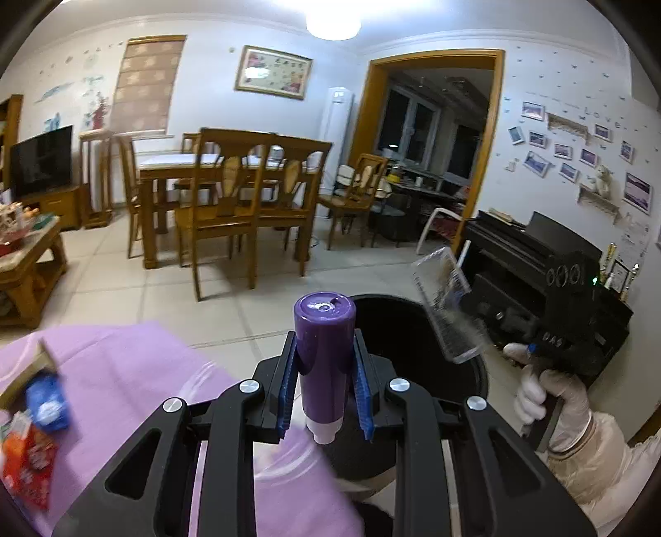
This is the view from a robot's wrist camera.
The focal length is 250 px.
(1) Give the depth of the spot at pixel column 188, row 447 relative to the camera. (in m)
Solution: roughly 0.055 meters
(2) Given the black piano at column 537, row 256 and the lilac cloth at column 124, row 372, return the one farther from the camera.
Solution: the black piano
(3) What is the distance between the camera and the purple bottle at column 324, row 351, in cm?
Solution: roughly 9.5 centimeters
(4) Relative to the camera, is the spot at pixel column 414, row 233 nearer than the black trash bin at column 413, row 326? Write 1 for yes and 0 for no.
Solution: 0
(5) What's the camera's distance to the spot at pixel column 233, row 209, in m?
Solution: roughly 1.323 meters
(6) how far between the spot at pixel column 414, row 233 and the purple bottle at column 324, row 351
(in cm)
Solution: roughly 348.9 centimeters
